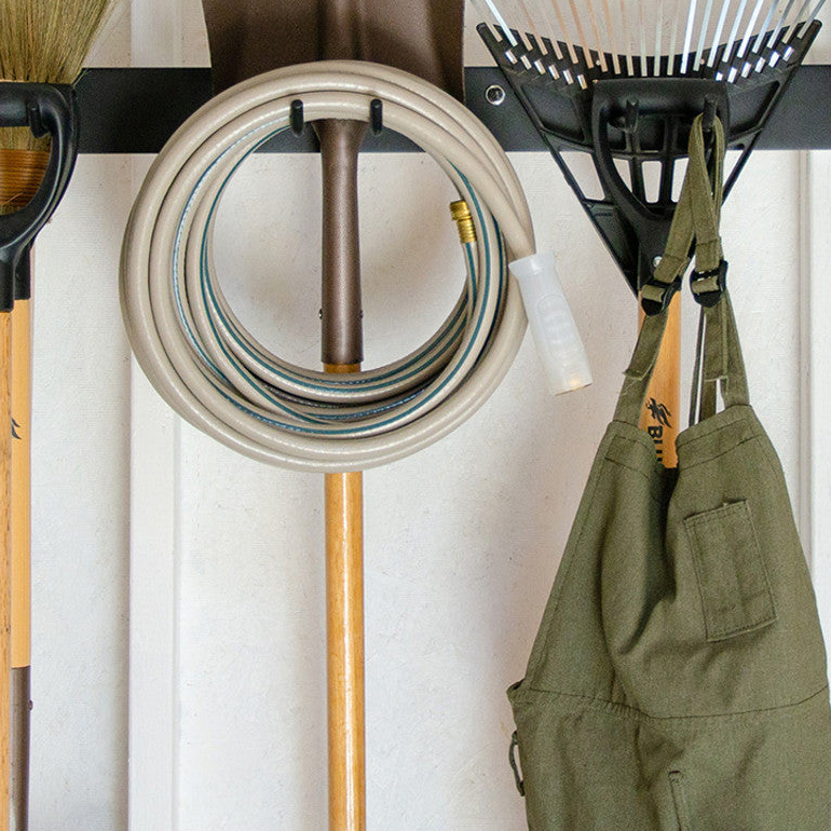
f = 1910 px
**Question:** i need the depth for the coiled garden hose @ column 277, row 385
**Answer:** approximately 1.66 metres

**Question:** Give the 3D distance separating the point at column 159, row 451 and the black wall-mounted tool rack @ column 486, row 93.
**Answer:** approximately 0.46 metres

**Question:** How far is the wooden handle @ column 21, row 479 from me, looking through this camera?
**Answer:** approximately 1.65 metres

